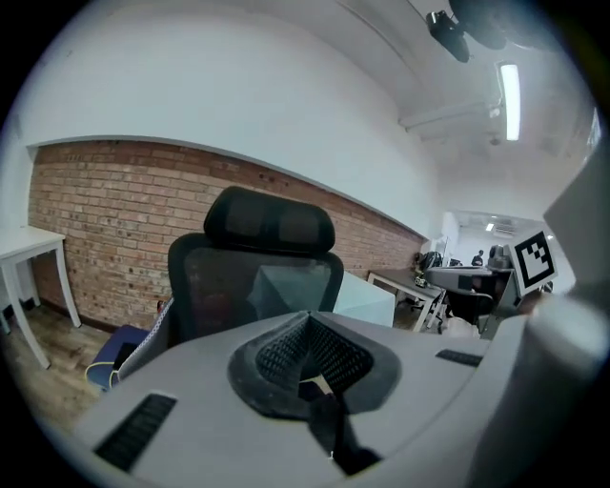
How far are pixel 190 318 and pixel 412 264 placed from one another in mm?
2964

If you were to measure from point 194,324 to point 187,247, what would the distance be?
194 mm

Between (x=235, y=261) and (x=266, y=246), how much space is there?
0.289 feet

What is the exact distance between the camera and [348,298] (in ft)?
2.337

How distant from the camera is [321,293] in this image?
0.451 meters

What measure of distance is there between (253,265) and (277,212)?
0.156 meters

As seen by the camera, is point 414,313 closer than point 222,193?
No

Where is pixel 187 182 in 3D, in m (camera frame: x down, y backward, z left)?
(-0.364, -0.677, 0.686)

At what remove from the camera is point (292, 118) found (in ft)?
2.478

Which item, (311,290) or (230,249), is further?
(311,290)

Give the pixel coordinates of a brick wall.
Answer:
(106, 220)

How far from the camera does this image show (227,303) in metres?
0.322

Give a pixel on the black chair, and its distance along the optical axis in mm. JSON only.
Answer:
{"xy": [255, 278], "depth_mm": 362}

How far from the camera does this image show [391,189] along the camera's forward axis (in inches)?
52.94

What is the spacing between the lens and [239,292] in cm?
33.9

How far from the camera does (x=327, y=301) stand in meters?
0.460

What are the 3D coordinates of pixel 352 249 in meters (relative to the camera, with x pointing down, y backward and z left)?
(0.052, -1.380, -0.479)

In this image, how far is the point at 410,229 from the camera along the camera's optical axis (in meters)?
1.763

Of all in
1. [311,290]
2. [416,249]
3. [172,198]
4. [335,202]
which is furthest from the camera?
[416,249]
